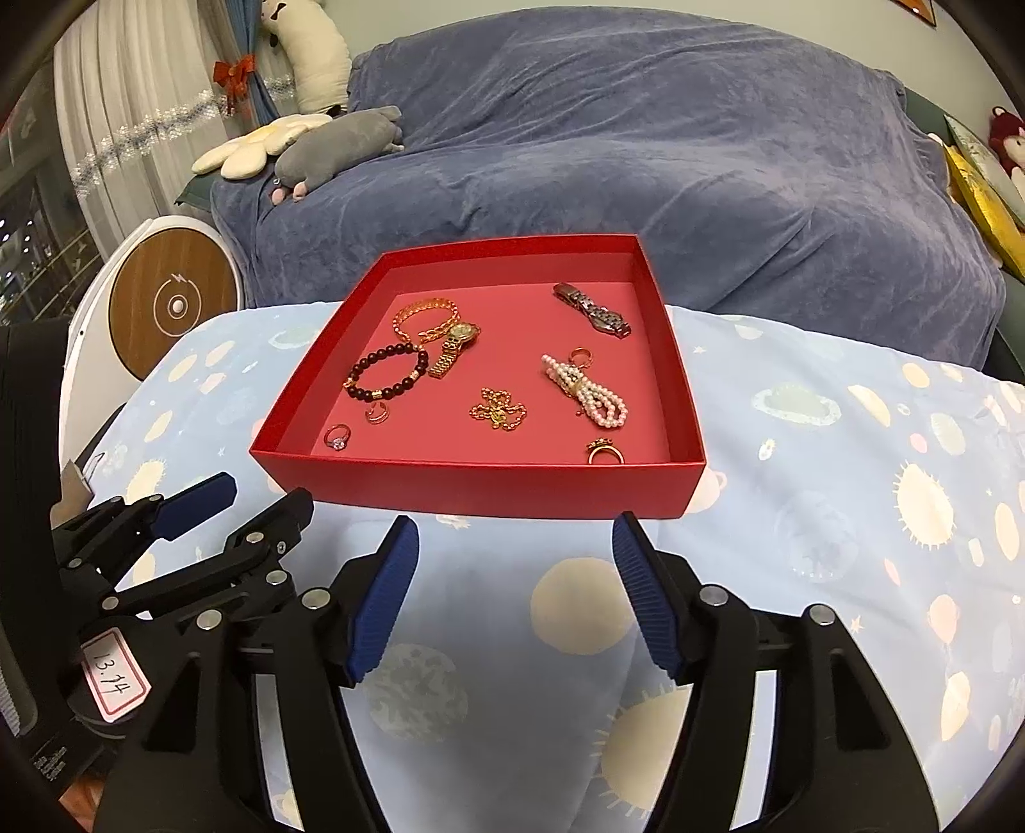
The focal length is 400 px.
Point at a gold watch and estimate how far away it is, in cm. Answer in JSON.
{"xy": [464, 334], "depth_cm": 29.5}
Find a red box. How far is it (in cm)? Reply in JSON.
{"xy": [532, 322], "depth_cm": 31.5}
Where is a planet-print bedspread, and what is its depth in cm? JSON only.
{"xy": [517, 640], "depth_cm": 15.9}
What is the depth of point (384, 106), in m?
1.045
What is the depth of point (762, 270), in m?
0.600
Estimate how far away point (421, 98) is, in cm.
101.1
